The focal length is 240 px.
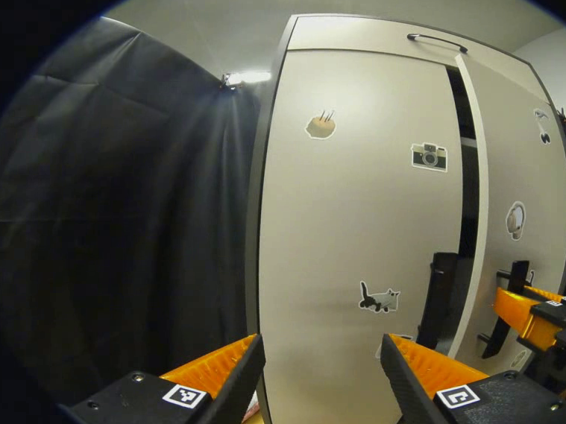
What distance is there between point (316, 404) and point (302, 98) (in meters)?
0.517

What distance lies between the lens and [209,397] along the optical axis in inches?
2.50

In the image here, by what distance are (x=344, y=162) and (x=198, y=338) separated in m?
0.829

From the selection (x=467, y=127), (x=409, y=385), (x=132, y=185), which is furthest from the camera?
(x=132, y=185)

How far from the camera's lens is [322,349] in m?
0.259

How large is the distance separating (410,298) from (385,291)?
0.035 m

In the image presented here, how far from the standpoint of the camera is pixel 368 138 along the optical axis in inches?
10.46

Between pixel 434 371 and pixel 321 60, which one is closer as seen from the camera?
pixel 434 371

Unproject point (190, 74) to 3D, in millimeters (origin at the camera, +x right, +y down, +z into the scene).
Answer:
(-360, -568, 689)

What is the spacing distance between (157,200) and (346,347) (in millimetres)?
641

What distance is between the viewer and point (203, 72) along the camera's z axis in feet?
2.435

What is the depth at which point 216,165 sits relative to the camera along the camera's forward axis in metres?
0.879

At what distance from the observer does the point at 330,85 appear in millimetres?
282

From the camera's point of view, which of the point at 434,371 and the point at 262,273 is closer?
the point at 434,371

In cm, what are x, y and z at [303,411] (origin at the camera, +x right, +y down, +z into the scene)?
(1.4, 36.9, 25.9)

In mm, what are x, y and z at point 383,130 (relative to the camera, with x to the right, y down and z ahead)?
(120, -118, 263)

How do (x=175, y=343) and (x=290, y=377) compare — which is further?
(x=175, y=343)

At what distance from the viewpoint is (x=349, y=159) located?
0.880ft

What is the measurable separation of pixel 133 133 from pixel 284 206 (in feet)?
1.827

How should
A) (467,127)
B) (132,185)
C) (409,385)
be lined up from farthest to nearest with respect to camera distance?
(132,185), (467,127), (409,385)

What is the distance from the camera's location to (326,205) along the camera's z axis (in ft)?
0.884

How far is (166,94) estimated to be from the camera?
0.616 meters

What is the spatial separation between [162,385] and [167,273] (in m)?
0.692
